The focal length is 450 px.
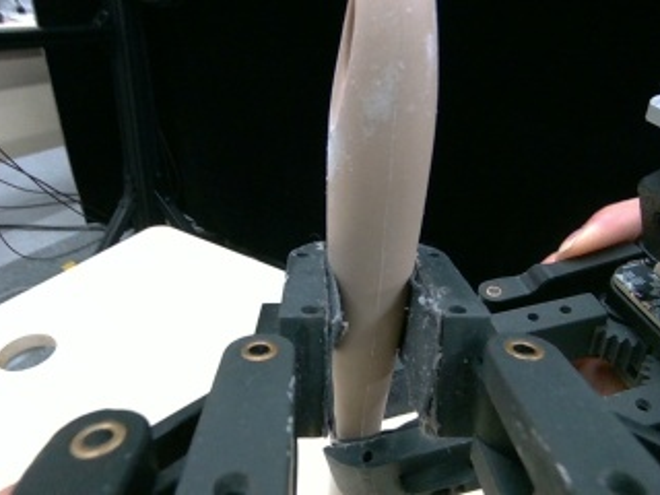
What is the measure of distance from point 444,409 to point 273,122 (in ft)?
3.985

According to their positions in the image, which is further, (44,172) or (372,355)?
(44,172)

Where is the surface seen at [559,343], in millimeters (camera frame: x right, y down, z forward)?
(77, 32, 150)

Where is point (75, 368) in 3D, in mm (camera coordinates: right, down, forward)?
(-236, 112, 409)

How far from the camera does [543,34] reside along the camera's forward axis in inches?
33.24

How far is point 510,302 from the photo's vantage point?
0.155m

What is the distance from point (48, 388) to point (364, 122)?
1.389ft

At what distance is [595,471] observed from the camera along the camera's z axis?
4.8 centimetres

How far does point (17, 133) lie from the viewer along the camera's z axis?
1582 millimetres

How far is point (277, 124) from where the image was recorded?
3.998 ft

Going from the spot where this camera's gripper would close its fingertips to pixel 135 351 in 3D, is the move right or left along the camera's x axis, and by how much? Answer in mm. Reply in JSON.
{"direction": "left", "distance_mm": 201}

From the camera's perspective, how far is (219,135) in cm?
134.1

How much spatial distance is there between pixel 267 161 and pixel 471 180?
580mm

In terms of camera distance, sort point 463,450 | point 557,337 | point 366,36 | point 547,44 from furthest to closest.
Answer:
point 547,44 > point 557,337 > point 463,450 > point 366,36

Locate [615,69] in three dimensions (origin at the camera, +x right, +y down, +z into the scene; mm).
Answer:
(524, -327, 815)

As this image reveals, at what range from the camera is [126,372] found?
0.410 metres

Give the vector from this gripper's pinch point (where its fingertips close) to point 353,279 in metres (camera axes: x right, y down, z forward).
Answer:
(-0.005, 0.000, -0.020)

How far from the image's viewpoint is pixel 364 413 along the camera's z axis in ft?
0.373

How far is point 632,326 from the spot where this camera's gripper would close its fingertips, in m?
0.093

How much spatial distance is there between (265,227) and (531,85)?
84.6 centimetres

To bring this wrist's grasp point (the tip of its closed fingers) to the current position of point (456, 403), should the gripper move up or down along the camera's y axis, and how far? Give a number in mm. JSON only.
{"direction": "down", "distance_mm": 22}

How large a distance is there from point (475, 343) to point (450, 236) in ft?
3.564

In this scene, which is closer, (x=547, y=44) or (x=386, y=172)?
(x=386, y=172)

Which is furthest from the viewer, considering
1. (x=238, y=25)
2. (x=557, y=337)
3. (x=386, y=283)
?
(x=238, y=25)

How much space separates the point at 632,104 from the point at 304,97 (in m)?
0.711

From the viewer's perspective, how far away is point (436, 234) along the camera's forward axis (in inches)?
45.13

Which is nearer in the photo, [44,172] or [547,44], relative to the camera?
[547,44]
